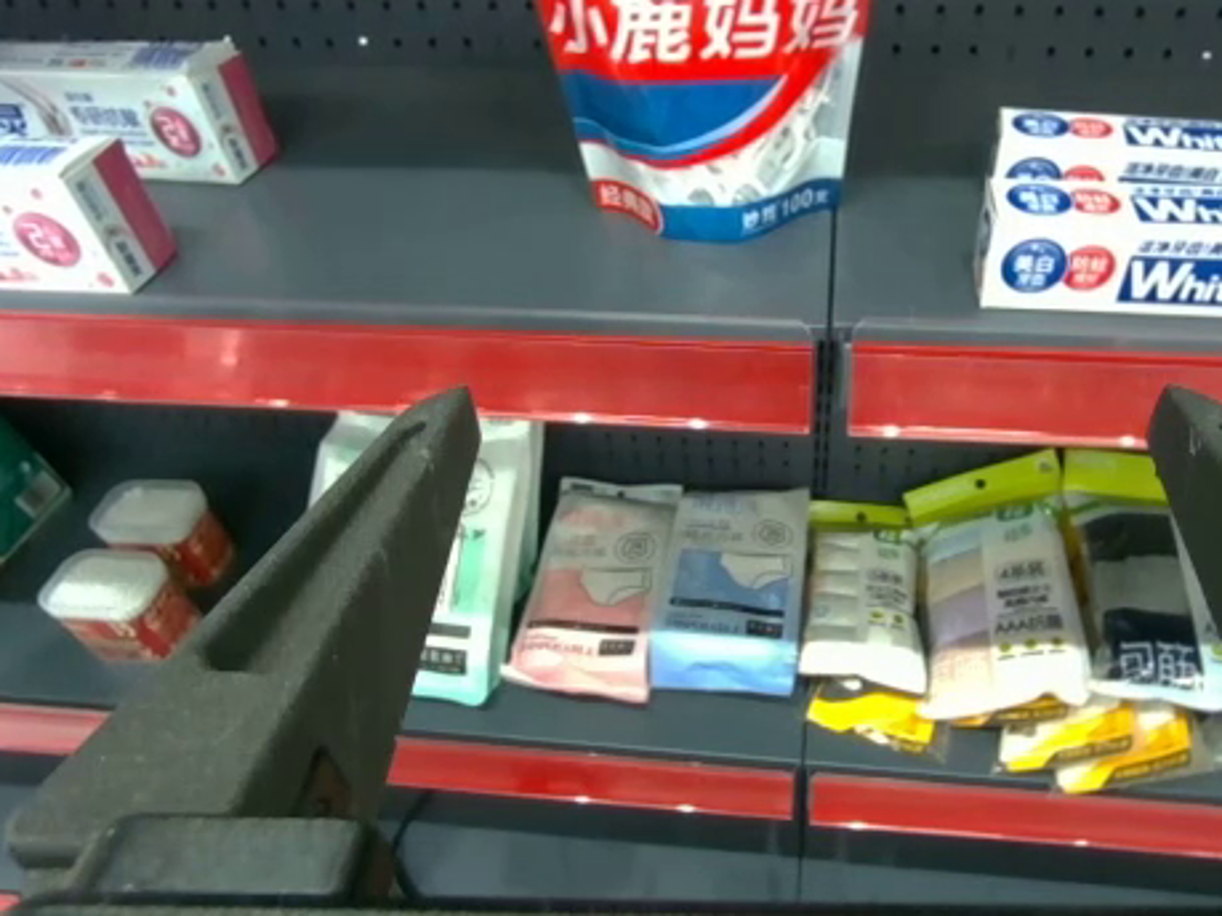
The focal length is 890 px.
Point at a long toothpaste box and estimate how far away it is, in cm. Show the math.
Pixel: (27, 217)
Endpoints: (34, 142), (34, 288)
Span in the image = 288 - 142 = 146 px
Actual span ≈ 6.5 cm
Depth = focal length · actual span / span in the image = 890 · 6.5 / 146 = 39.6 cm
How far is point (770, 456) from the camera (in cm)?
81.9
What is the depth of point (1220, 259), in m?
0.347
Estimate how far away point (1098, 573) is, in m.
0.679
